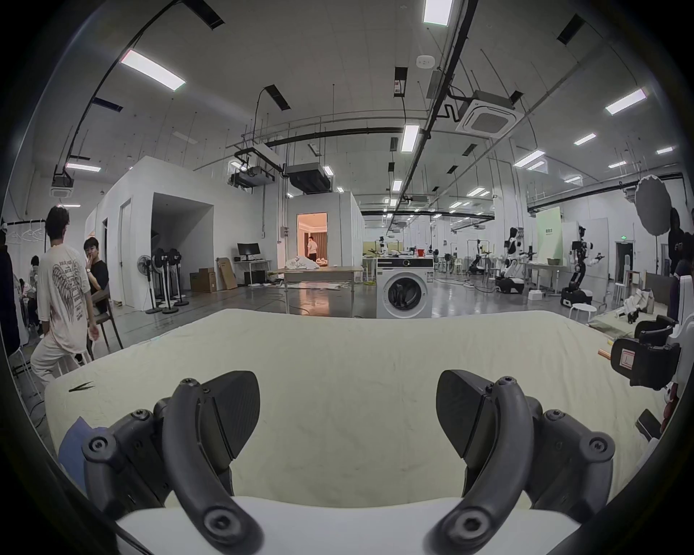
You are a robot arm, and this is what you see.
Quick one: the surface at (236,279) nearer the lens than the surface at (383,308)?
no
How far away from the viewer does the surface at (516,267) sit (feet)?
12.7 feet
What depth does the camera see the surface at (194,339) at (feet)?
2.1 feet
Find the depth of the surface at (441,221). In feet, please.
23.4 feet
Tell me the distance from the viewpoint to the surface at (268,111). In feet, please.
14.2 feet
